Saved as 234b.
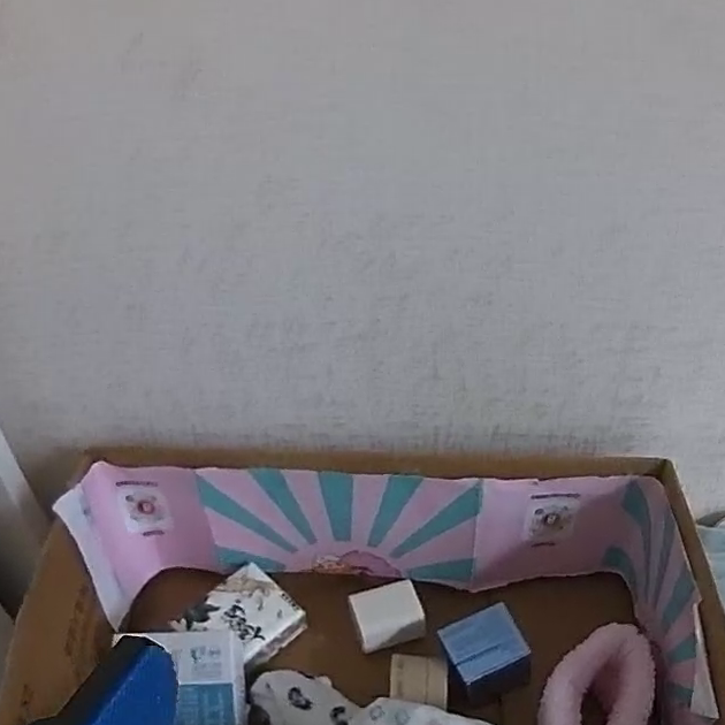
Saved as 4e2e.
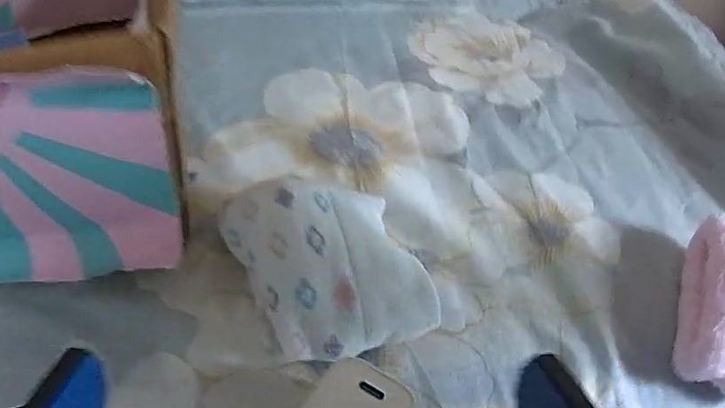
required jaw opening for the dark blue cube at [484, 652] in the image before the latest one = 4 centimeters
